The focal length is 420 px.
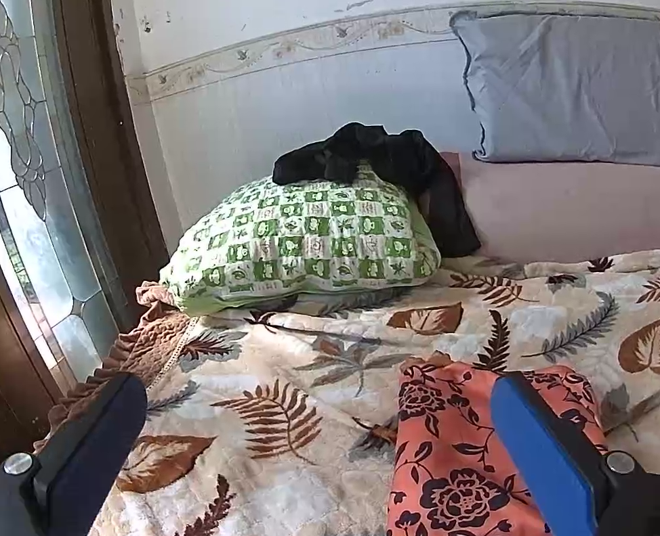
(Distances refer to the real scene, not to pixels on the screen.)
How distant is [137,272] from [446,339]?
981mm

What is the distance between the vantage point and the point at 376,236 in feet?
2.391

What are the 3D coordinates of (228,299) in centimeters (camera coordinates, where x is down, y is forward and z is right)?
(5.9, 75.4, -18.7)

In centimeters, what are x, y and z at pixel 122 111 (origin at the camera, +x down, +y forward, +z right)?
(-48.0, 110.2, -63.4)

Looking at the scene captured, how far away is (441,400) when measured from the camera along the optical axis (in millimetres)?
448

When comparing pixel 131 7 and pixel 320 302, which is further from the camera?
pixel 131 7

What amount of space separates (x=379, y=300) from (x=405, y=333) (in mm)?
141

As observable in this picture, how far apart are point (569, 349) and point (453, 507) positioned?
363 mm

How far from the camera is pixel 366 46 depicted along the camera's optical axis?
97.5 cm

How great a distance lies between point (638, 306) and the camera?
23.49 inches

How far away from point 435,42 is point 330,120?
358 millimetres

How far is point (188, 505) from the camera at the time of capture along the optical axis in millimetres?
399

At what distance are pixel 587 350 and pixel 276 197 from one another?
626 mm

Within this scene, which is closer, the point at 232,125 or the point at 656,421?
the point at 656,421

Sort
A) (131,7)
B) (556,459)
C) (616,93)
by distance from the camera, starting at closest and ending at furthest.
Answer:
(556,459) → (616,93) → (131,7)

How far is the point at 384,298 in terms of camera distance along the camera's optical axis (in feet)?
2.553

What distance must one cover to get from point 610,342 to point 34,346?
47.45 inches

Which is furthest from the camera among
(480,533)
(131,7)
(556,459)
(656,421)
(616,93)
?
(131,7)

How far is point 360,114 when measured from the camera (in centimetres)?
105.8

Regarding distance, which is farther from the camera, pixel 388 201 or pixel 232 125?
pixel 232 125

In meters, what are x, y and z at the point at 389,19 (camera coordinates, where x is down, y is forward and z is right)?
(-0.638, 0.928, 0.158)

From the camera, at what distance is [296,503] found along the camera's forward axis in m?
0.395

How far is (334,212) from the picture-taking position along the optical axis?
75.3cm
